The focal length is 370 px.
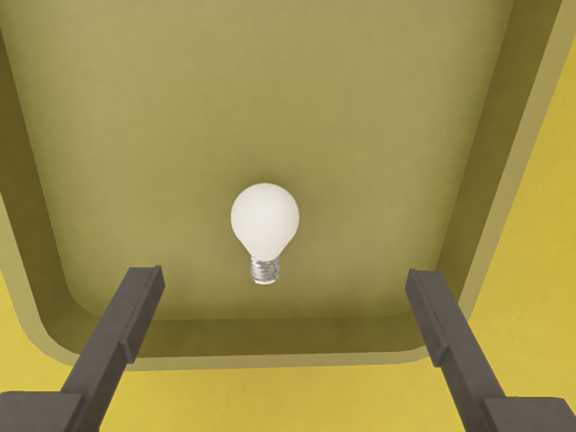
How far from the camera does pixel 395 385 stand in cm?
21.5

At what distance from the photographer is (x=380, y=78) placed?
0.434 ft

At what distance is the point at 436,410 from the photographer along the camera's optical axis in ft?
0.751

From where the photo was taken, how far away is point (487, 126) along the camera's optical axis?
138 mm

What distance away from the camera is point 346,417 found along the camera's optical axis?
22.4 centimetres

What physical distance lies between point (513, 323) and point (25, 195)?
23.3 centimetres

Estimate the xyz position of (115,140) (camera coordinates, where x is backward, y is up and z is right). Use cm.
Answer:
(-13.4, 2.7, -6.2)

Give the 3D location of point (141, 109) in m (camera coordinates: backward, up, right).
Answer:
(-0.130, 0.037, -0.051)

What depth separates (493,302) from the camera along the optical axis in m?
0.191

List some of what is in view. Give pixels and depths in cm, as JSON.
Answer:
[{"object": "tray", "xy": [242, 108], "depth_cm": 13.3}, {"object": "bulb", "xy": [265, 227], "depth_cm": 12.7}]

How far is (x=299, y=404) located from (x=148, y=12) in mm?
205

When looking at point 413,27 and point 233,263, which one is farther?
point 233,263

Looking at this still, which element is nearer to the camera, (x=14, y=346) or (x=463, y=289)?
(x=463, y=289)

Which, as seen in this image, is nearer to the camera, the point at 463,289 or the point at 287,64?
the point at 287,64

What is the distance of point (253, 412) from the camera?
0.705 ft

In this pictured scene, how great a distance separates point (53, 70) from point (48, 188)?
44 mm

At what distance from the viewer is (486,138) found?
0.454 ft

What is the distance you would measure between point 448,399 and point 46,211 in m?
0.236
